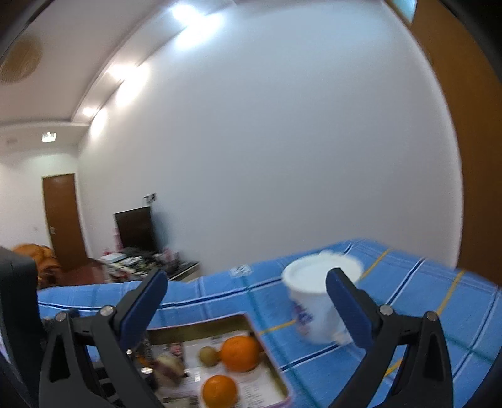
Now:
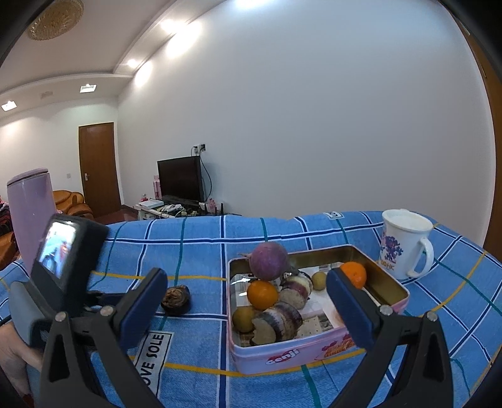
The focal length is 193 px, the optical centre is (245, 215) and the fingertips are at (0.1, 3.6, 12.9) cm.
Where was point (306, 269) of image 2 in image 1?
[194, 341]
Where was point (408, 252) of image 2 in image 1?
[322, 316]
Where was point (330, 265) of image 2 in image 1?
[226, 335]
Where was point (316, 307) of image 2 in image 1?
[191, 386]
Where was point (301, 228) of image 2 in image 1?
[196, 293]
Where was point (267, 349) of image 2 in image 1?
out of view
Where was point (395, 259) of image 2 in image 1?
[306, 325]
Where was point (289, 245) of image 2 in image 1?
[182, 314]
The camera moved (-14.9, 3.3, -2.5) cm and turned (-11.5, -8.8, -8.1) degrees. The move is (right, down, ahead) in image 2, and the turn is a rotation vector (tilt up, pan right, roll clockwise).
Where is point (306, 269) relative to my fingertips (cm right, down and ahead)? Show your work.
Same point in image 1: (194, 341)
Lens distortion: too large to triangulate
Estimated depth ≈ 28.3 cm
Right of the camera ≈ 9.5 cm
Down from the camera ≈ 8.5 cm
From the fingertips = (right, down, depth) - fingertips = (9.5, 8.5, 28.3) - (0.1, 3.6, 12.9) = (9.4, 4.9, 15.4) cm
Would closing now pinch that exact spot? no
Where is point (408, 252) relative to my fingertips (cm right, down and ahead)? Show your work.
Same point in image 1: (322, 316)
Lens distortion: too large to triangulate
Estimated depth ≈ 21.1 cm
Right of the camera ≈ 24.9 cm
Down from the camera ≈ 5.6 cm
From the fingertips = (right, down, depth) - fingertips = (24.9, 5.6, 21.1) - (0.1, 3.6, 12.9) = (24.8, 2.0, 8.2) cm
Would closing now pinch that exact spot? no
